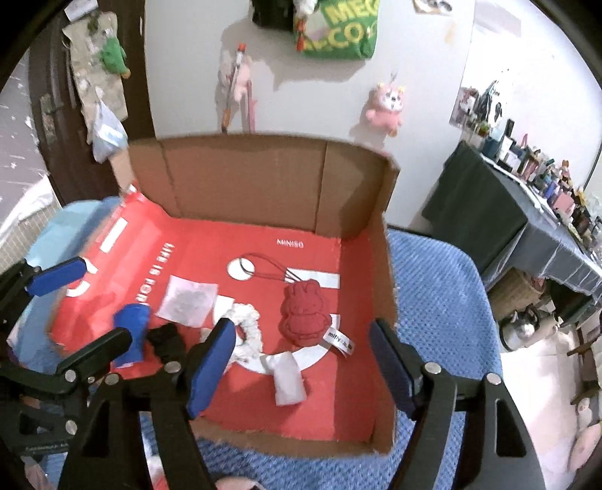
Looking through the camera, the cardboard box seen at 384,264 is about 21.2 cm away.
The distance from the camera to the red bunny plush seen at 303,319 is 21.3 cm.
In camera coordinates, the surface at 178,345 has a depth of 18.4 cm.
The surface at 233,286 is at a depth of 26.0 cm.
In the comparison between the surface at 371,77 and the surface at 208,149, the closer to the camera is the surface at 208,149.
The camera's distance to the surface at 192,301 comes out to 22.7 cm.
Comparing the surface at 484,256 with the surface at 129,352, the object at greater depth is the surface at 484,256.
